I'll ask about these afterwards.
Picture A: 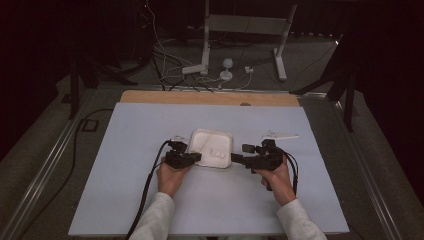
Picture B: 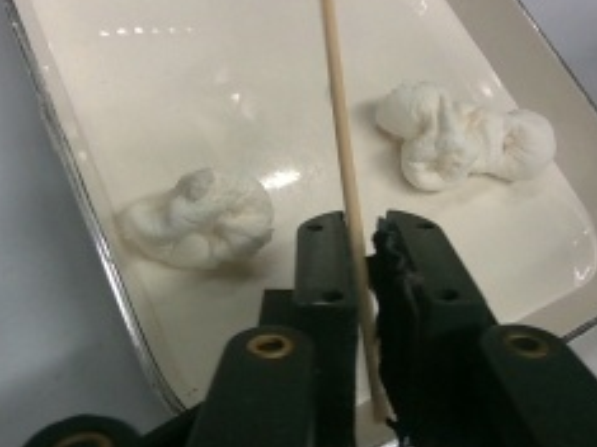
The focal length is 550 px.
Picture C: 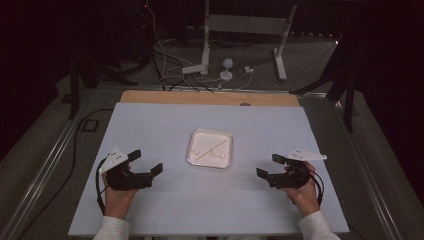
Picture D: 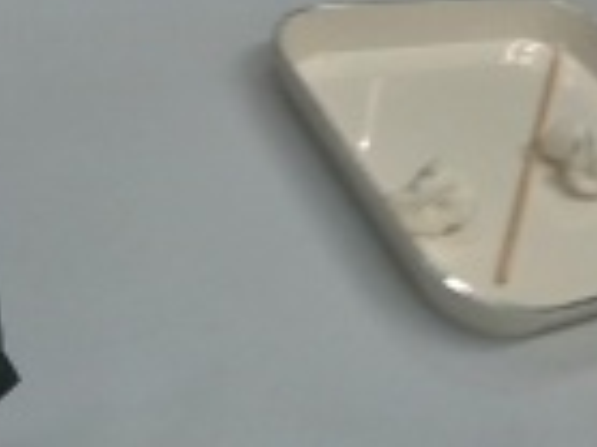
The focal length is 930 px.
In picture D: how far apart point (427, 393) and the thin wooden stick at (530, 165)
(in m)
0.110 meters
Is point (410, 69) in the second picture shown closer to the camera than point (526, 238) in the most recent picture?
yes
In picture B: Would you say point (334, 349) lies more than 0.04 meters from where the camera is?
yes
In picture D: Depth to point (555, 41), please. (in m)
0.378 meters
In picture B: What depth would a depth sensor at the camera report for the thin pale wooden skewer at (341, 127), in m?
0.146 meters
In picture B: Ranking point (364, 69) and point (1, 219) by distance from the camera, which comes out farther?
point (364, 69)
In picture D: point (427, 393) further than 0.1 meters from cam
yes
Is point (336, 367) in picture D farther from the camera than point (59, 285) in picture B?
yes
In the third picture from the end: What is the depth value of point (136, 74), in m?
0.133 meters
